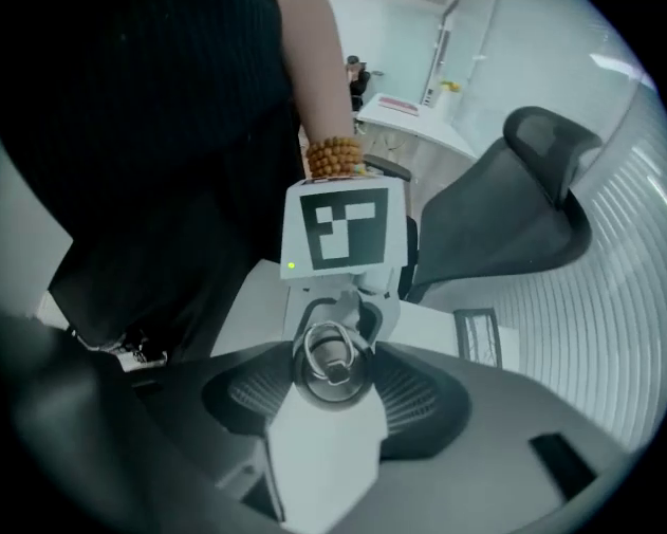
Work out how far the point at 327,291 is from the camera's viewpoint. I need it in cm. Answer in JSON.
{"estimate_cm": 15.1}

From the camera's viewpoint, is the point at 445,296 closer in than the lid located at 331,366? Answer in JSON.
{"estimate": false}

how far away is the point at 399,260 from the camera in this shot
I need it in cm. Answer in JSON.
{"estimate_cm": 10.5}

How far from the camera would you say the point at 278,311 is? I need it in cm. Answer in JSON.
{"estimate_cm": 23.0}

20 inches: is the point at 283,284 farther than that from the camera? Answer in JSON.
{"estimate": false}

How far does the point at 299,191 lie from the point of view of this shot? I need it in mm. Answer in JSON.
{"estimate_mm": 78}

